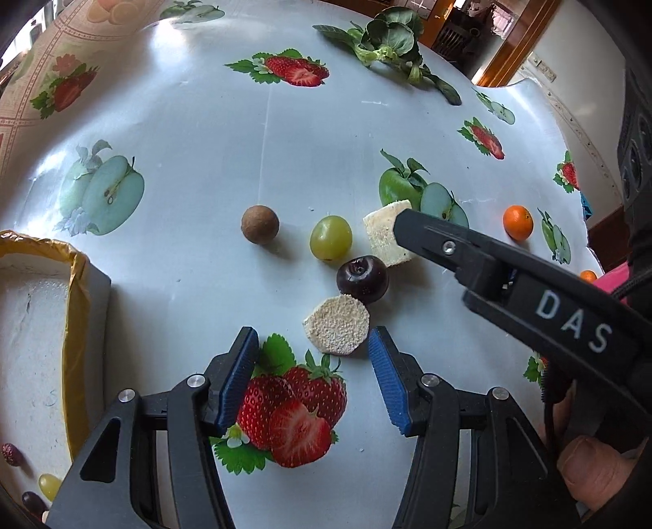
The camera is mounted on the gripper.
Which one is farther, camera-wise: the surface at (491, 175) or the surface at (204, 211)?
The surface at (491, 175).
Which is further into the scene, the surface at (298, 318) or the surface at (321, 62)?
The surface at (321, 62).
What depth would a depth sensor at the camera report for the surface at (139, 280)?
11.9 cm.
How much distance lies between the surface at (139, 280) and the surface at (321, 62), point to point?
24.7 cm.
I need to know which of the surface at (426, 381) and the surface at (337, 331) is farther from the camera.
The surface at (337, 331).
